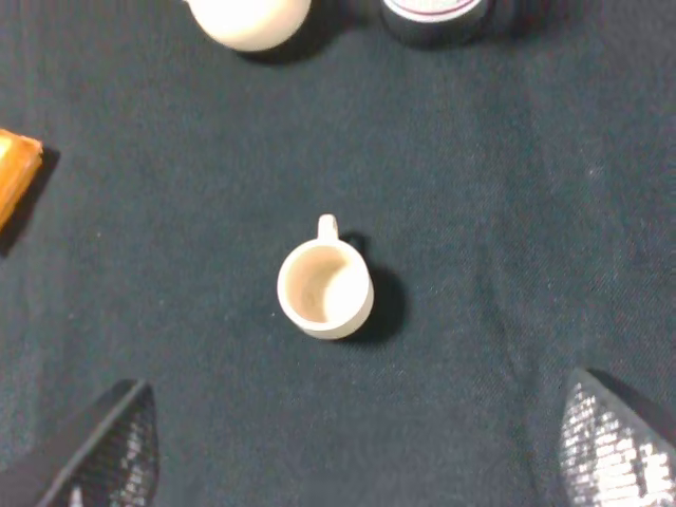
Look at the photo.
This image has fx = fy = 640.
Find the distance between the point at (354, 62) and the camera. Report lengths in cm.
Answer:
Approx. 46.2cm
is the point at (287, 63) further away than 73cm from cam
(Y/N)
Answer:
N
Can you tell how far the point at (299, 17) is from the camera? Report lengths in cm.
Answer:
Approx. 45.7cm
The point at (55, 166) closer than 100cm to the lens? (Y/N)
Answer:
Y
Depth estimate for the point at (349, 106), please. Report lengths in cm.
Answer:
Approx. 45.3cm
